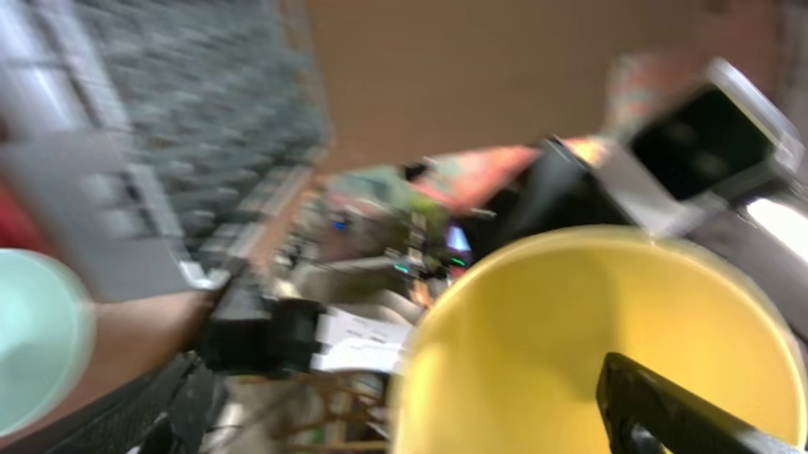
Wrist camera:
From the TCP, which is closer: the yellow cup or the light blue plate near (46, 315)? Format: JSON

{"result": "yellow cup"}

